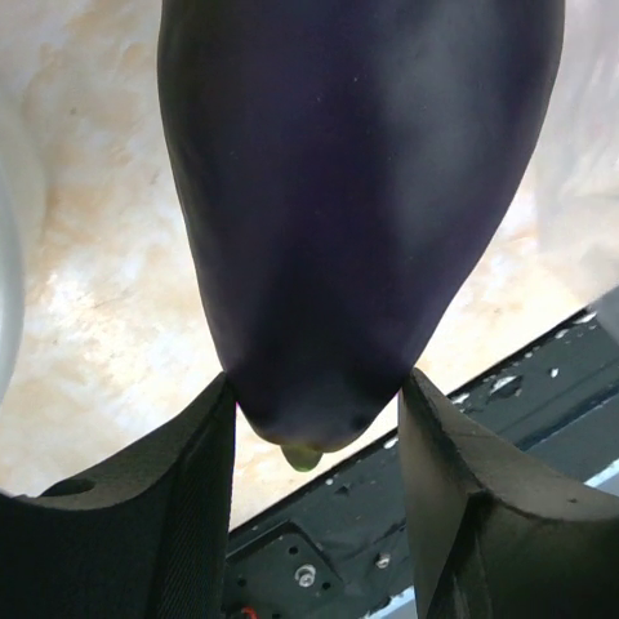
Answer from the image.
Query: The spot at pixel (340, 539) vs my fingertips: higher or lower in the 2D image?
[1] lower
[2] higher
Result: 1
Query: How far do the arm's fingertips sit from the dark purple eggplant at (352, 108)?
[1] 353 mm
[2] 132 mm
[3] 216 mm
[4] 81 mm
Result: 4
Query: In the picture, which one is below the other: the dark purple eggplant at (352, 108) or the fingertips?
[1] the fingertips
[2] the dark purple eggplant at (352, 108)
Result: 1
